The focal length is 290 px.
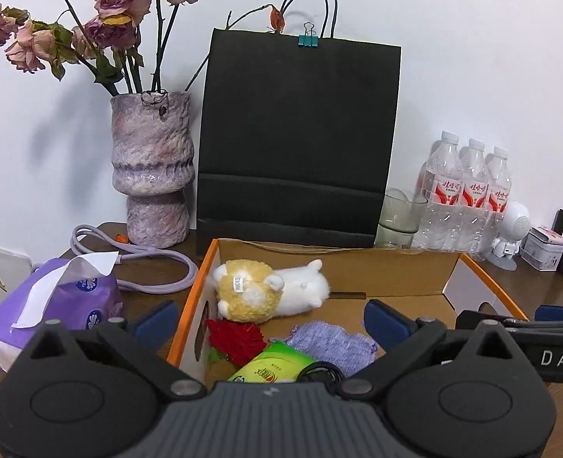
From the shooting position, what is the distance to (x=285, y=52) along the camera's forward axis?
0.326 metres

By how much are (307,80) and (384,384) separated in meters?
0.355

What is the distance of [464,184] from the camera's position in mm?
429

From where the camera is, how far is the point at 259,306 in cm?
23.0

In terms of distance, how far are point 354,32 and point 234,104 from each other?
245 mm

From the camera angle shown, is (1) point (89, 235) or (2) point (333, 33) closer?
(2) point (333, 33)

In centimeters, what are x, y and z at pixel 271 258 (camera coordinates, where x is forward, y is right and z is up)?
(33.5, -1.1, -3.4)

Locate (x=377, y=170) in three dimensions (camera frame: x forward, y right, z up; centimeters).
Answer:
(36.2, 12.5, 7.6)

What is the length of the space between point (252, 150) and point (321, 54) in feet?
0.514

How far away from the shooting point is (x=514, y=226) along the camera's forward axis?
436 millimetres

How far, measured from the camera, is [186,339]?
0.188 m

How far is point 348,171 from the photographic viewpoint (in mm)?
368

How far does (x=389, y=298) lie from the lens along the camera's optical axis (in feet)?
1.183

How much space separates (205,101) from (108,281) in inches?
9.58

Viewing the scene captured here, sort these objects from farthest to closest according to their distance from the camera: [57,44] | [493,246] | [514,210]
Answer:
[493,246] → [514,210] → [57,44]

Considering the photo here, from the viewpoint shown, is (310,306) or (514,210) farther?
(514,210)

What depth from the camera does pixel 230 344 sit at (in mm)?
231
